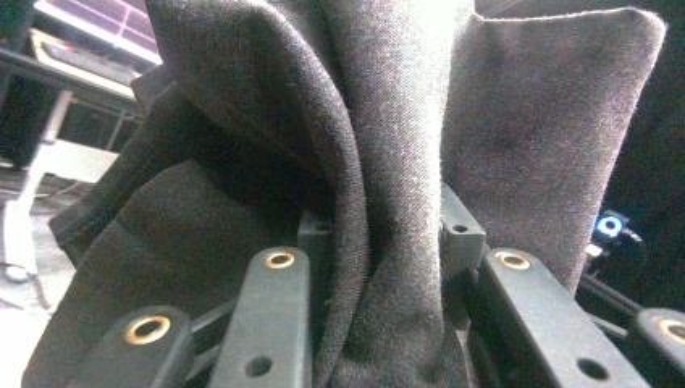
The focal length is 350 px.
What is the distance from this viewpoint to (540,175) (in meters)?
0.112

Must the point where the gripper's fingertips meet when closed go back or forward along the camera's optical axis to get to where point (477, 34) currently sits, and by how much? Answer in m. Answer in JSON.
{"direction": "forward", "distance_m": 0.024}

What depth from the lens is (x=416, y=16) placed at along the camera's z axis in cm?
7.9

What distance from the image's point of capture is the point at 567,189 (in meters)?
0.109

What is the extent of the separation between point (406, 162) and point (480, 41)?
0.300 feet

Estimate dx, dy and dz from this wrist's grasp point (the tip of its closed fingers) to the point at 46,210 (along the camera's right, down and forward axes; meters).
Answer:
(-1.299, 0.070, 1.402)

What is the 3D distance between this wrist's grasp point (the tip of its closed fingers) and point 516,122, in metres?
0.059

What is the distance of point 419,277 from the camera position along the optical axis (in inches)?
2.87

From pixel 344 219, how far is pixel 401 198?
0.52 inches

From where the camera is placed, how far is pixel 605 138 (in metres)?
0.105

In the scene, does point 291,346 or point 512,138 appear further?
point 512,138

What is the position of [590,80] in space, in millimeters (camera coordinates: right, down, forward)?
(76, -34, 105)

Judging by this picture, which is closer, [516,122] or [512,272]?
[512,272]

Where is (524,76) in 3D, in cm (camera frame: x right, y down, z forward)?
(6.4, -4.0, 12.0)

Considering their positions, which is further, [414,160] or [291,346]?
[414,160]

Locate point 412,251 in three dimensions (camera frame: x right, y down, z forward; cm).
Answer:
(1.5, 1.2, 7.3)

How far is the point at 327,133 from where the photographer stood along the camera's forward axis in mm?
77

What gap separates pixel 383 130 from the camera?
0.248 ft

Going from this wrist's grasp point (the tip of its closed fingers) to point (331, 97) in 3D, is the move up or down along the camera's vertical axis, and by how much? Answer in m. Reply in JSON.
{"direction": "up", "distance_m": 0.028}

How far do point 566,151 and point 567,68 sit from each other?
0.027 metres

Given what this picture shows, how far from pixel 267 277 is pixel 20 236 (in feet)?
5.535

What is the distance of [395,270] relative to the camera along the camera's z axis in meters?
0.074

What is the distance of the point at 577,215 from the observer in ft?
0.355

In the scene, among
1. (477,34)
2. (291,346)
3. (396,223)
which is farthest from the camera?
(477,34)

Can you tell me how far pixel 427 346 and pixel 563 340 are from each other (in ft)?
0.089

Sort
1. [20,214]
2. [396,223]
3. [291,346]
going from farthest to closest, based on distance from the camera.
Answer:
[20,214] > [396,223] > [291,346]

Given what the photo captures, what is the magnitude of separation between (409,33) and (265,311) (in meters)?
0.066
